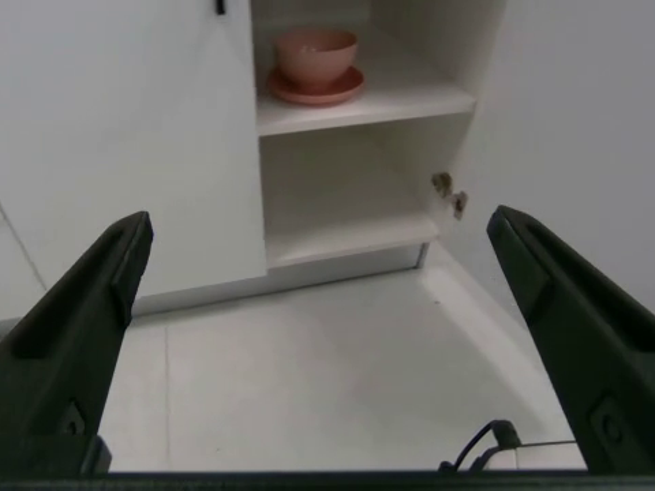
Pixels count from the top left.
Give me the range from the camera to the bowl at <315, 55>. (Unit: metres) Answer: 0.693 metres
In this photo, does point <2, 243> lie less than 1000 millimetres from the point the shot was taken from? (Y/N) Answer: Y
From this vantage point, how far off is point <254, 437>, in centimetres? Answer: 71.0 centimetres
